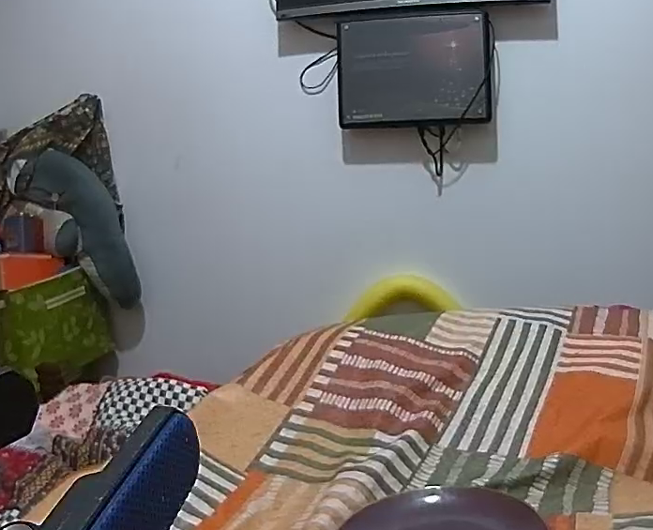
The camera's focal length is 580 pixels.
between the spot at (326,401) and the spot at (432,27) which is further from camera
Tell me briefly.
Looks like the spot at (432,27).
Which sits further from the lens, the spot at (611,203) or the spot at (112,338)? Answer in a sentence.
I'd go with the spot at (112,338).
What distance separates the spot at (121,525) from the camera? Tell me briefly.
Close to 0.09 m.
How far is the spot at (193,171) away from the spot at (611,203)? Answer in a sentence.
It's about 1.19 m.
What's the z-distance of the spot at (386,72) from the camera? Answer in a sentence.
It's about 1.41 m away.
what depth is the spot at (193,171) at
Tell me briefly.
Estimated at 1.71 m.
